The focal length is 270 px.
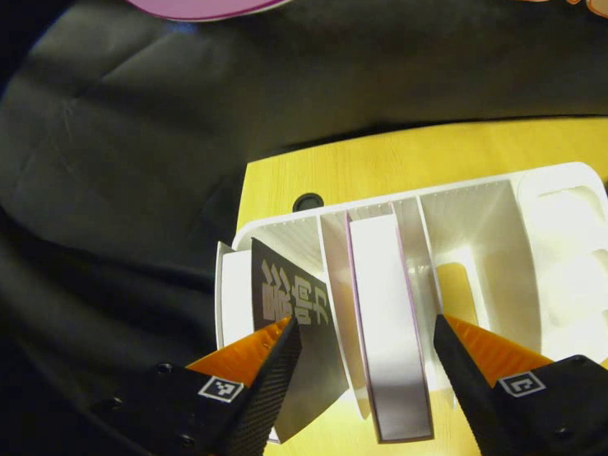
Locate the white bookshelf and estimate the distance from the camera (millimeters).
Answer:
[570,241], 139 millimeters

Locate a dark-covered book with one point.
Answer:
(304, 365)

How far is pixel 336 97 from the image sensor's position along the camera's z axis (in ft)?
1.122

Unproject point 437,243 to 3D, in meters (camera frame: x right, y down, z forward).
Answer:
(0.159, 0.023, 0.288)

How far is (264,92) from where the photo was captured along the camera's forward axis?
325 millimetres

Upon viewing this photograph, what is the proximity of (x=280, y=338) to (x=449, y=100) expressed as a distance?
1.412 ft

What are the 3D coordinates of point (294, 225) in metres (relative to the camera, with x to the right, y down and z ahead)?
(-0.008, -0.003, 0.235)

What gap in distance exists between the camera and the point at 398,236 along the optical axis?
147 mm

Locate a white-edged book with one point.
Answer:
[387, 323]

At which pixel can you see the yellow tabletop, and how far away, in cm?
(439, 151), 38.3 cm

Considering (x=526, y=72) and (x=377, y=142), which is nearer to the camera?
(x=526, y=72)

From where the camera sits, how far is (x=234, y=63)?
0.876ft

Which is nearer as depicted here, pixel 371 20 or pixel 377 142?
pixel 371 20

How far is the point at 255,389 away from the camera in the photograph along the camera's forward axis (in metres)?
0.081

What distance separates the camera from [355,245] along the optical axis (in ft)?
0.512

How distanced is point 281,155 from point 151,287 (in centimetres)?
42.9

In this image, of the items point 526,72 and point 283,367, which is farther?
point 526,72

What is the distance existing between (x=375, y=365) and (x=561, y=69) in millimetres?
499

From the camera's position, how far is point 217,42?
0.749 feet

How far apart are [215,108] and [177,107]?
62mm

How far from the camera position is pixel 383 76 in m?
0.294
